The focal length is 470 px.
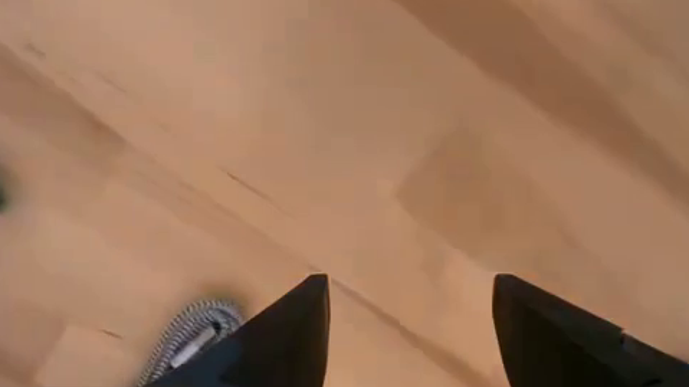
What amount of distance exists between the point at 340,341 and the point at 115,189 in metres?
0.12

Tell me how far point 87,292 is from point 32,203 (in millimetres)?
46

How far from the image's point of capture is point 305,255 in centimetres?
21.6

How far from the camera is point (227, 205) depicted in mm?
211

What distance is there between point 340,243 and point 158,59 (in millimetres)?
107

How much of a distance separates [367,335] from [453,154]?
9.7 cm

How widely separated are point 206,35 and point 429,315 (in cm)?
15.8

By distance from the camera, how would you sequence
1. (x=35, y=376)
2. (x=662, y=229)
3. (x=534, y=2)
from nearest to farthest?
(x=534, y=2) < (x=662, y=229) < (x=35, y=376)

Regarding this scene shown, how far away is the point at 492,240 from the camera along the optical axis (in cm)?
21.3

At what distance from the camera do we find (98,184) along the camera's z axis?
8.24 inches

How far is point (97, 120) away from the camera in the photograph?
20.2 centimetres

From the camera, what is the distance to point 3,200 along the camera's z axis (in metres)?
0.21

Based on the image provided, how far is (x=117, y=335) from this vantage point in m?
0.23

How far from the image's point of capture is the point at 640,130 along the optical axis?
0.20 metres

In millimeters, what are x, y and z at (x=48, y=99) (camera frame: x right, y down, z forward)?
(-120, -38, 200)

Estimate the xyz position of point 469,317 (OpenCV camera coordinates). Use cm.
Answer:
(6.1, 6.0, 22.3)

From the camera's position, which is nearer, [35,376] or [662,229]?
[662,229]

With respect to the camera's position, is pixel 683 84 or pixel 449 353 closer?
pixel 683 84

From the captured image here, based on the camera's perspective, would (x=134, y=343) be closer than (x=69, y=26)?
No

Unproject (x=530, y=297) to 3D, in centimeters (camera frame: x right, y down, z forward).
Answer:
(3.6, 2.0, 8.9)

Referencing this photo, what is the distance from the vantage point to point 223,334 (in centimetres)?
21.5

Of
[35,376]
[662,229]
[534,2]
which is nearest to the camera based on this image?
[534,2]
